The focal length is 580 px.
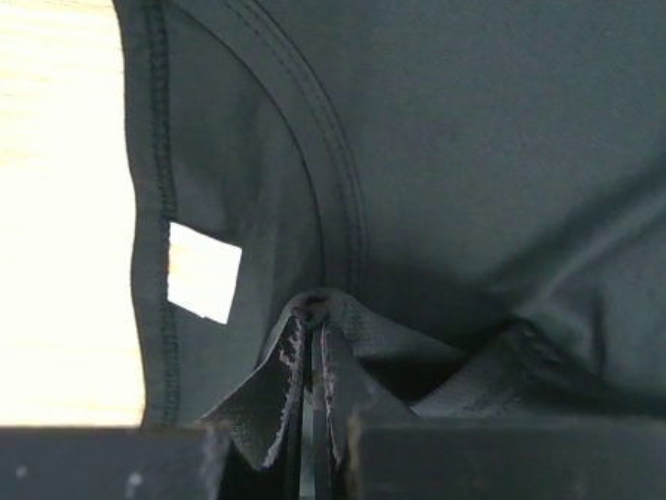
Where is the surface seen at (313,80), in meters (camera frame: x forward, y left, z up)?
(0.171, 0.006, 0.050)

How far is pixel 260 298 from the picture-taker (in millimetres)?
204

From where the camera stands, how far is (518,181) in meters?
0.189

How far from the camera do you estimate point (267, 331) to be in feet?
0.690

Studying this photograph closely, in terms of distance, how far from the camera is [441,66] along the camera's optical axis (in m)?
0.172

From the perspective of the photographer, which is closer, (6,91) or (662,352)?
(6,91)

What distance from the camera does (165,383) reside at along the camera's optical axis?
8.63 inches

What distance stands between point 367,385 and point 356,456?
0.199ft

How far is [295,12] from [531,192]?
93mm

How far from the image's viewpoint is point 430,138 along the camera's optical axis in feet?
0.594

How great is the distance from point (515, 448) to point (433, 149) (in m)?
0.157

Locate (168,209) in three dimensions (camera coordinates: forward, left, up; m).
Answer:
(0.188, 0.053, 0.013)

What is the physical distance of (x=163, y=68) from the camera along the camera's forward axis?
16.8 centimetres

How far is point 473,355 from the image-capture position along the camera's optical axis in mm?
221

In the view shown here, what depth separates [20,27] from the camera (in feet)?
0.532

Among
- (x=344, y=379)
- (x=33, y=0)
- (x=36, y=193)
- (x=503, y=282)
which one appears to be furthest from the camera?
(x=503, y=282)

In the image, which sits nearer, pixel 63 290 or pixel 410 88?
pixel 410 88

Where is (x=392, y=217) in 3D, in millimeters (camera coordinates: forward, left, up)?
(192, -19, 11)

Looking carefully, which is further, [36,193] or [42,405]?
[42,405]

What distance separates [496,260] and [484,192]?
26 mm

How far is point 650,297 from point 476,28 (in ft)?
0.391

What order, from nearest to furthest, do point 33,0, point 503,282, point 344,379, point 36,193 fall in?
point 344,379
point 33,0
point 36,193
point 503,282

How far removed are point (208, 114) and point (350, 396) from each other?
0.366 ft
